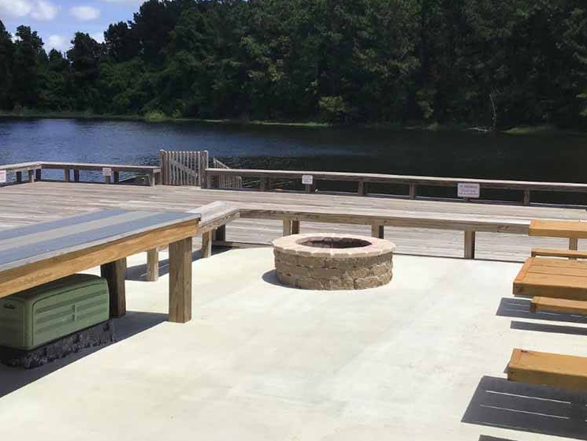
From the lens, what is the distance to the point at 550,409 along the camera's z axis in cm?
367

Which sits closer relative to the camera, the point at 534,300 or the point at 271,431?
the point at 271,431

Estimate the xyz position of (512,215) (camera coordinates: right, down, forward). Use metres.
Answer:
(3.28, -0.07, 10.96)

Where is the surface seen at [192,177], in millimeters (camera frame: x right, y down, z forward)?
(-2028, -858, 14788)

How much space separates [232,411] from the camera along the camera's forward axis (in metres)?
3.60

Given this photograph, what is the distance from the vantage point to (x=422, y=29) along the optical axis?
62547 millimetres

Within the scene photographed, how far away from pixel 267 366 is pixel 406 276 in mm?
2724

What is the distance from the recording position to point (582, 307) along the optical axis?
4.43 metres

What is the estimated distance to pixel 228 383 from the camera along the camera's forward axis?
397cm

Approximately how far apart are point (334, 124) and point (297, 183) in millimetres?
42558

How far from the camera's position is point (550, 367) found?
9.91ft

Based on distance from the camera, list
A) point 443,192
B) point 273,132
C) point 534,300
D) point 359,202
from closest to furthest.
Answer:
point 534,300 → point 359,202 → point 443,192 → point 273,132

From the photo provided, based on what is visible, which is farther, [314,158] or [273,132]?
[273,132]

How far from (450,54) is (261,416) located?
201 ft

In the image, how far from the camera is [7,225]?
395 inches

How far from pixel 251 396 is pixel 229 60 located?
69.6m

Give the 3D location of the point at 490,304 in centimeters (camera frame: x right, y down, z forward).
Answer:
(154, 65, 575)

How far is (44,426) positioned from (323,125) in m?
63.2

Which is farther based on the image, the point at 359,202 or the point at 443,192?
the point at 443,192

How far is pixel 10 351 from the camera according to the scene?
4.17m

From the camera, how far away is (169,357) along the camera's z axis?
4.40 m

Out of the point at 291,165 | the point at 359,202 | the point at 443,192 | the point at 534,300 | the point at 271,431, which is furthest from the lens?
the point at 291,165

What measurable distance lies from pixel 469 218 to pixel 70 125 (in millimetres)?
66242
